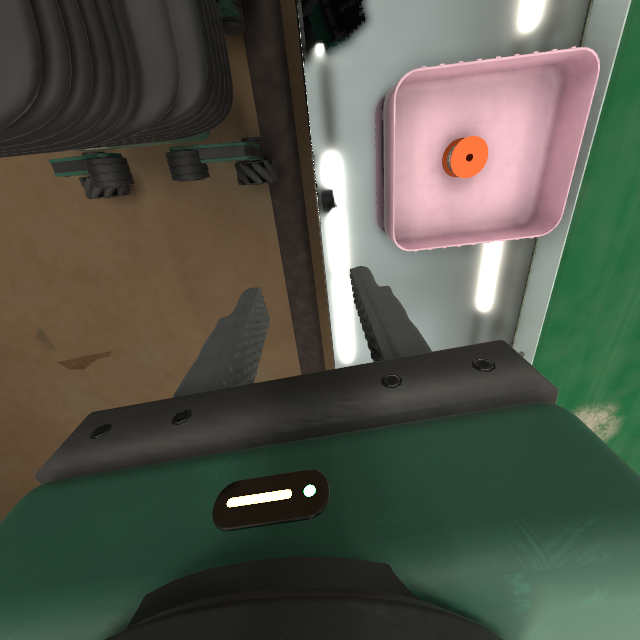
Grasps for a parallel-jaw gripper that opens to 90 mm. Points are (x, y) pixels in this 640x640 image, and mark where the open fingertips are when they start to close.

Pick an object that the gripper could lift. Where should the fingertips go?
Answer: [[455, 188], [466, 124]]

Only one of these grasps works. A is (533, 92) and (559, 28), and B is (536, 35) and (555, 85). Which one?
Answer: A

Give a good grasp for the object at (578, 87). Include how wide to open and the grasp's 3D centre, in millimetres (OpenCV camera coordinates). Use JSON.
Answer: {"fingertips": [[482, 101], [500, 31]], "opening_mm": 49, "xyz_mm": [152, -224, 267]}

